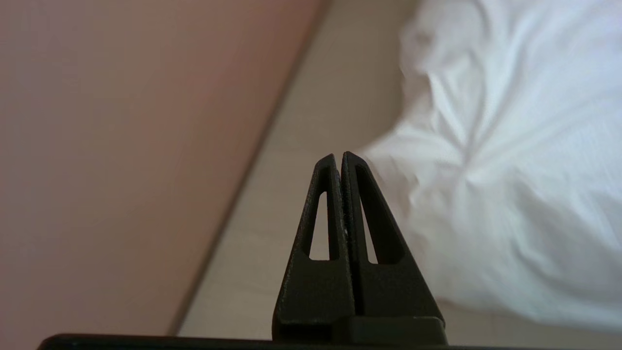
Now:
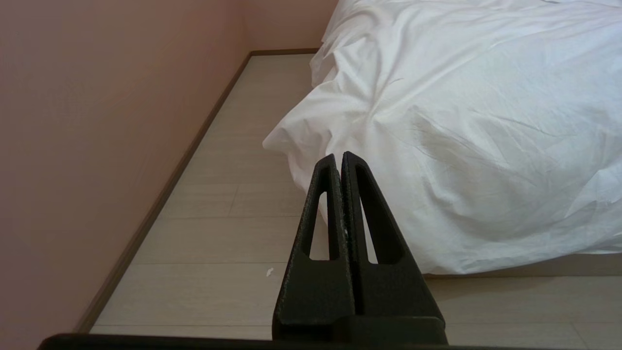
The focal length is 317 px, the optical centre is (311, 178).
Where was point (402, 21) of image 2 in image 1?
[520, 40]
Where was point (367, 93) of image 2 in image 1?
[463, 141]
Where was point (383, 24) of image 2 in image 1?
[495, 38]
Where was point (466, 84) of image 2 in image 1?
[587, 144]
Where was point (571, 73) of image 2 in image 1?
out of view
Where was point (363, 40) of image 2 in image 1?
[467, 61]
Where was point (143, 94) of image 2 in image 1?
[229, 70]
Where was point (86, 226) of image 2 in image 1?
[190, 205]
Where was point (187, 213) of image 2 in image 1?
[269, 184]
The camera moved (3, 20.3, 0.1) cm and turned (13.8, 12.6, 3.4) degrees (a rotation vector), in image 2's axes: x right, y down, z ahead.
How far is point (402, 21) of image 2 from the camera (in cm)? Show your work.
Match in image 1: (520, 40)
Lens distortion: small
Without the rotation = (520, 40) rotated by (-13.8, -12.6, -3.4) degrees = (416, 125)
Shift in y = 125 - 21 = 104 px
Pixels from centre = 125 - 178 = -53 px
Depth = (focal length * move down - pixels from centre * move ahead) / shift = (317 * 20.3 - (-53) * 0.1) / 104 = (6435.1 - (-5.3)) / 104 = 6440.4 / 104 = 61.9 cm
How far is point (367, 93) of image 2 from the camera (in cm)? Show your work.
Match in image 1: (463, 141)
Lens distortion: small
Without the rotation = (463, 141) rotated by (-13.8, -12.6, -3.4) degrees = (384, 212)
Shift in y = 212 - 93 = 119 px
Pixels from centre = 212 - 178 = 34 px
Depth = (focal length * move down - pixels from centre * move ahead) / shift = (317 * 20.3 - 34 * 0.1) / 119 = (6435.1 - 3.4) / 119 = 6431.7 / 119 = 54.0 cm
